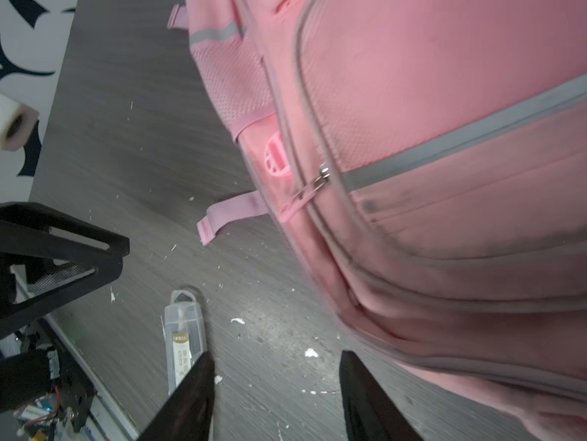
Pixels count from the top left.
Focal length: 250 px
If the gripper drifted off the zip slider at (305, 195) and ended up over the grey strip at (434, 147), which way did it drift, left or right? Right
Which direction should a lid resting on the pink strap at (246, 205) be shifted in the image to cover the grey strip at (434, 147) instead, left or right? Right
